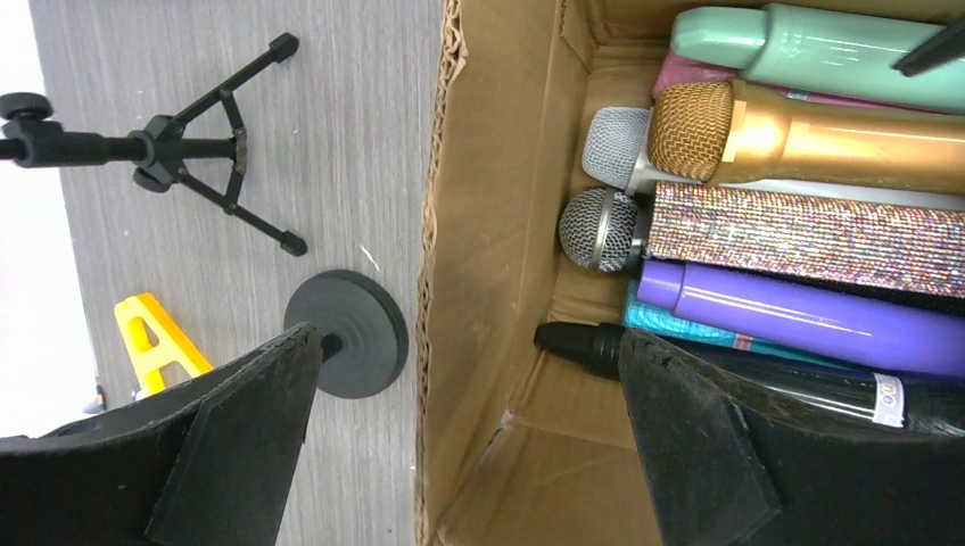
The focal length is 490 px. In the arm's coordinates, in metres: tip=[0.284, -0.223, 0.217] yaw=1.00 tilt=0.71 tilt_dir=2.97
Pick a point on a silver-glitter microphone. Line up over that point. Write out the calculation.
Silver-glitter microphone: pixel (601, 221)
Going straight down, the gripper lands at: (515, 291)
Gap right in the picture ≈ 0.025 m
Gap up in the picture ≈ 0.018 m
Picture right, in the arm's axes = (cos(yaw), sin(yaw)) = (cos(1.00), sin(1.00)) = (0.540, 0.841)
Picture up, in the arm's axes = (-sin(yaw), cos(yaw)) = (-0.841, 0.540)
Move = gap right * picture right + gap up * picture up = 0.025 * (0.540, 0.841) + 0.018 * (-0.841, 0.540) = (-0.002, 0.031) m
New position = tip + move = (0.284, -0.223) + (-0.002, 0.031) = (0.282, -0.192) m
Length of the move = sqrt((-0.002)^2 + 0.031^2) = 0.031 m
Already lined up (within 0.02 m)? 0.031 >= 0.02, so no
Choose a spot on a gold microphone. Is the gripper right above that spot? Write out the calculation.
Gold microphone: pixel (735, 135)
Going straight down, the gripper lands at: (515, 291)
Gap right in the picture ≈ 0.084 m
Gap up in the picture ≈ 0.062 m
Picture right, in the arm's axes = (cos(yaw), sin(yaw)) = (cos(1.00), sin(1.00)) = (0.540, 0.841)
Picture up, in the arm's axes = (-sin(yaw), cos(yaw)) = (-0.841, 0.540)
Move = gap right * picture right + gap up * picture up = 0.084 * (0.540, 0.841) + 0.062 * (-0.841, 0.540) = (-0.007, 0.104) m
New position = tip + move = (0.284, -0.223) + (-0.007, 0.104) = (0.277, -0.119) m
Length of the move = sqrt((-0.007)^2 + 0.104^2) = 0.104 m
Lined up (within 0.02 m)? 0.104 >= 0.02, so no
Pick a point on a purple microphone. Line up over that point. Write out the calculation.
Purple microphone: pixel (879, 334)
Going straight down, the gripper lands at: (515, 291)
Gap right in the picture ≈ 0.159 m
Gap up in the picture ≈ -0.029 m
Picture right, in the arm's axes = (cos(yaw), sin(yaw)) = (cos(1.00), sin(1.00)) = (0.540, 0.841)
Picture up, in the arm's axes = (-sin(yaw), cos(yaw)) = (-0.841, 0.540)
Move = gap right * picture right + gap up * picture up = 0.159 * (0.540, 0.841) + (-0.029) * (-0.841, 0.540) = (0.110, 0.118) m
New position = tip + move = (0.284, -0.223) + (0.110, 0.118) = (0.394, -0.105) m
Length of the move = sqrt(0.110^2 + 0.118^2) = 0.161 m
Already lined up (within 0.02 m)? 0.161 >= 0.02, so no
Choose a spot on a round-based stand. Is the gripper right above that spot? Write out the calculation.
Round-based stand: pixel (339, 300)
Going straight down, the gripper lands at: (515, 291)
Gap right in the picture ≈ -0.175 m
Gap up in the picture ≈ -0.058 m
Picture right, in the arm's axes = (cos(yaw), sin(yaw)) = (cos(1.00), sin(1.00)) = (0.540, 0.841)
Picture up, in the arm's axes = (-sin(yaw), cos(yaw)) = (-0.841, 0.540)
Move = gap right * picture right + gap up * picture up = -0.175 * (0.540, 0.841) + (-0.058) * (-0.841, 0.540) = (-0.046, -0.178) m
New position = tip + move = (0.284, -0.223) + (-0.046, -0.178) = (0.238, -0.401) m
Length of the move = sqrt((-0.046)^2 + (-0.178)^2) = 0.184 m
Lined up (within 0.02 m)? 0.184 >= 0.02, so no
